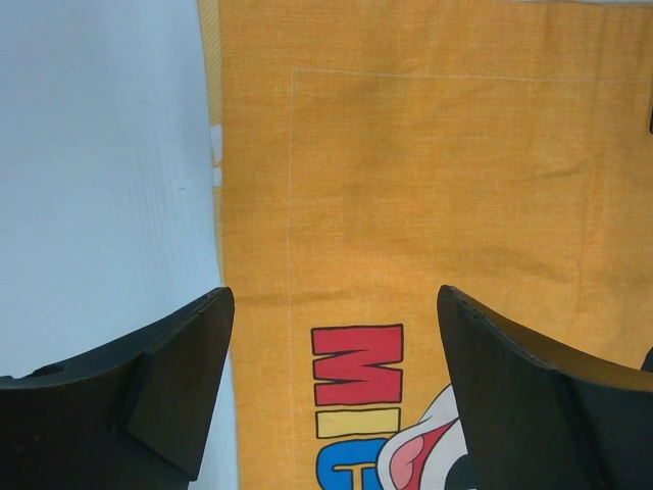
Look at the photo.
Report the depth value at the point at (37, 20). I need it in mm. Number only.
235

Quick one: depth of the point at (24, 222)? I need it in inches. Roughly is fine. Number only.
10

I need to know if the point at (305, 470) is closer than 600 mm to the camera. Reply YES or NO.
YES

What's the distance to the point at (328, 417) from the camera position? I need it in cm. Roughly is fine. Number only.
34

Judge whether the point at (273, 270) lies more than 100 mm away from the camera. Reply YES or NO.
YES

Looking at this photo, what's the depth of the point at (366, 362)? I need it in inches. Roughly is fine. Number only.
13

